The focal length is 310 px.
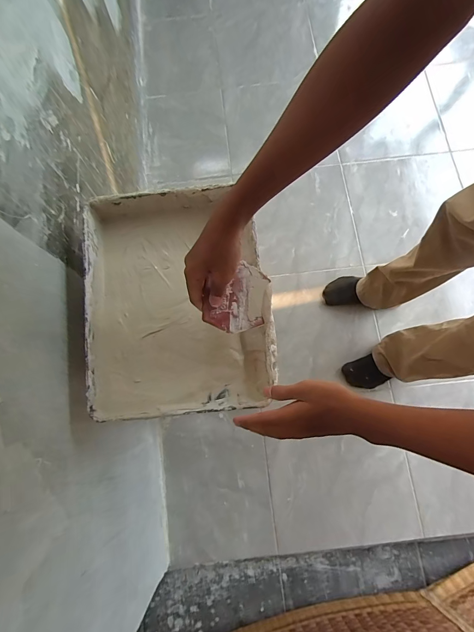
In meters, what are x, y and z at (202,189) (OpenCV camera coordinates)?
(-0.056, -0.206, 0.498)

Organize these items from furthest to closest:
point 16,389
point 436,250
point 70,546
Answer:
point 436,250, point 70,546, point 16,389

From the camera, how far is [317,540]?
832 millimetres

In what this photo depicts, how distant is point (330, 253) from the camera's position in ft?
3.382

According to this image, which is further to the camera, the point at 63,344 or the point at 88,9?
the point at 88,9

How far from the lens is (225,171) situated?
111.9 centimetres

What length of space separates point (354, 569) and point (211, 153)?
1.412 metres

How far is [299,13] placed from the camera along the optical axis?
48.47 inches

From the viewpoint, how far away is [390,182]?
107.9cm

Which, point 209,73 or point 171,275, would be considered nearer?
point 171,275

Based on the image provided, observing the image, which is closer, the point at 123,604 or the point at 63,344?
the point at 63,344

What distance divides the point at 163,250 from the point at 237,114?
3.001ft

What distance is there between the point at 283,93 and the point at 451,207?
0.897m

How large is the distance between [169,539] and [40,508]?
1.858 ft

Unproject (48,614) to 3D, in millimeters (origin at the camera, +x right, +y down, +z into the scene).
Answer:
(-229, 362, 372)

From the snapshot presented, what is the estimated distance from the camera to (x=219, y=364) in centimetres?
47.9

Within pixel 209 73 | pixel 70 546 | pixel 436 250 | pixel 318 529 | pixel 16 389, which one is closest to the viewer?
pixel 16 389

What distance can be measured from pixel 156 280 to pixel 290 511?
0.740 metres

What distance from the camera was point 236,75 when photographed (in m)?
1.198

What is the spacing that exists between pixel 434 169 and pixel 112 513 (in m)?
1.389

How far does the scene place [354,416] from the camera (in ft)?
1.127

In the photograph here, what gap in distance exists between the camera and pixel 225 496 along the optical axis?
0.861 m

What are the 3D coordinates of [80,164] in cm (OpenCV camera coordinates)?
(-30.7, -29.8, 60.2)
